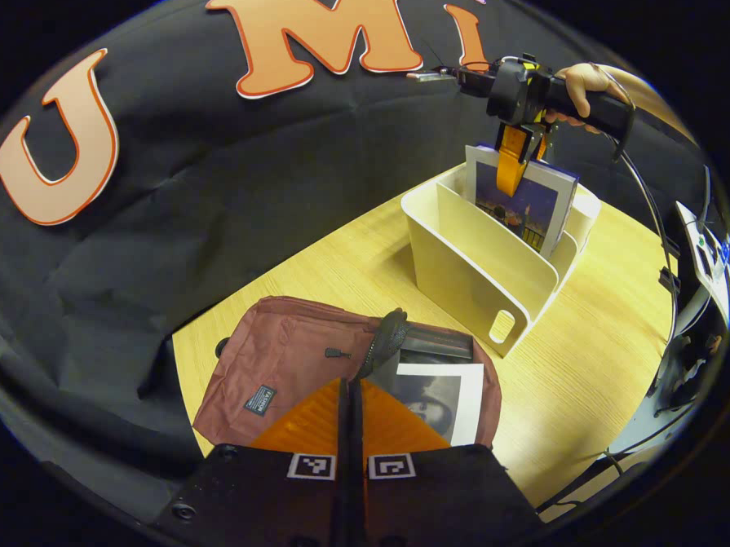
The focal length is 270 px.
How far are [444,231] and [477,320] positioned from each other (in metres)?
0.18

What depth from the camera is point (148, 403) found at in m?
0.34

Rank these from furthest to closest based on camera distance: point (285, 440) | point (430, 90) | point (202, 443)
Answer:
point (430, 90)
point (202, 443)
point (285, 440)

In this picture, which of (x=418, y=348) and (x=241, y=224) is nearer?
(x=418, y=348)

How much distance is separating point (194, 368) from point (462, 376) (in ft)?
1.72

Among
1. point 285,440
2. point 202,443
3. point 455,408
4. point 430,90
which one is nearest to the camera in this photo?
point 285,440

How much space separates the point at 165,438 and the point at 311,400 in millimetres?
582

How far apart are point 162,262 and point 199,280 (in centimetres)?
9.8

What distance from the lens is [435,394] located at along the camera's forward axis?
0.29 meters

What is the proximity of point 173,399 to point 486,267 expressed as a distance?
71.6 cm

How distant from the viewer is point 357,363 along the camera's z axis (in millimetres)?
333

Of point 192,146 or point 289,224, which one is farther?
point 289,224

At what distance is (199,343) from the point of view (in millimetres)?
484

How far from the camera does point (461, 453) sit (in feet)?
0.20

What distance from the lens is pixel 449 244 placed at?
1.029 ft

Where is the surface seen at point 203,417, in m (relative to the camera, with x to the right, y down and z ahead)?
(-0.214, 0.224, 0.252)

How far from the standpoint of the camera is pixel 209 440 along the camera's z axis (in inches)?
8.88

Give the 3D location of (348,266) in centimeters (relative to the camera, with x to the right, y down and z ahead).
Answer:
(-3.5, -1.6, 55.6)

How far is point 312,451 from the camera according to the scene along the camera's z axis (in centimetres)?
7.1

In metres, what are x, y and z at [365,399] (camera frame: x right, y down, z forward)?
(0.001, 0.070, 0.115)

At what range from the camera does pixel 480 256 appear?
0.40m

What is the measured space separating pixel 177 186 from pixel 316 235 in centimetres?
34.0

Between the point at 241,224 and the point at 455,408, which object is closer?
the point at 455,408
